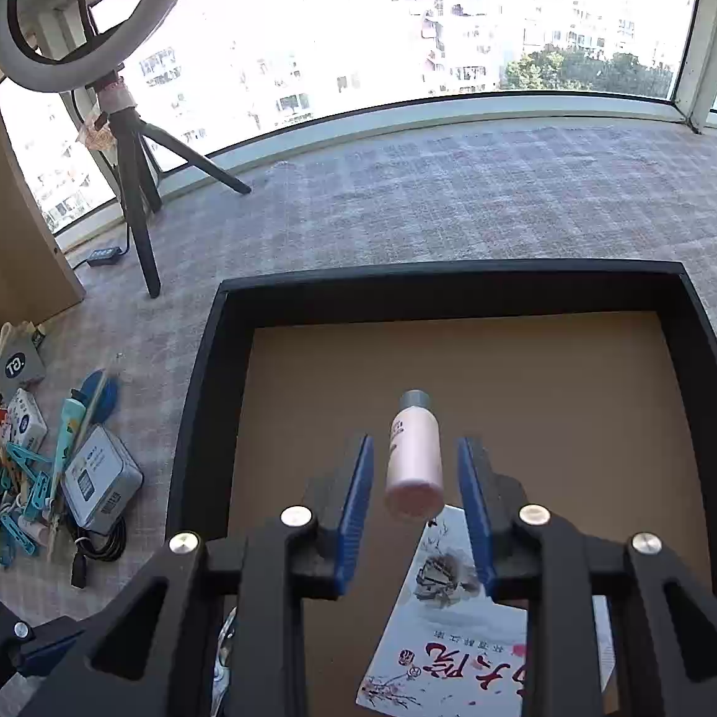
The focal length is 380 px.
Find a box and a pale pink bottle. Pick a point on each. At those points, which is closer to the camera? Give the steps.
Box: at (101, 478), depth: about 19.3 cm
Pale pink bottle: at (414, 484), depth: about 10.5 cm
Comparison: 10.5 < 19.3
Closer to the camera: pale pink bottle
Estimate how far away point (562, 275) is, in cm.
24.1
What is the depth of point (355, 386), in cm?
25.5
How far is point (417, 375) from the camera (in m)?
0.256
